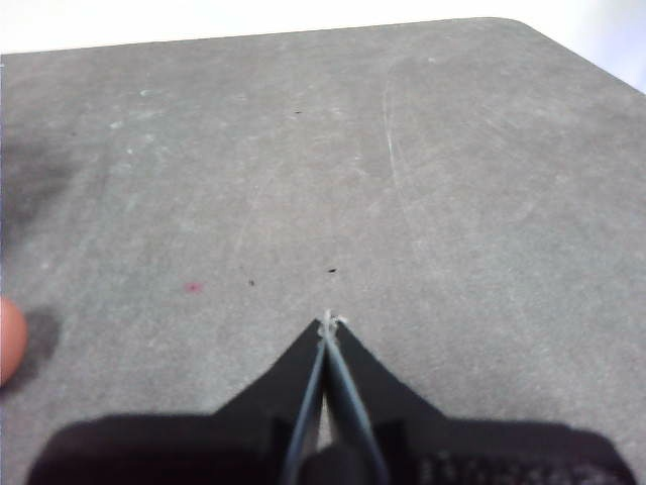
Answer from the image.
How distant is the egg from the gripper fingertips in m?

0.194 m

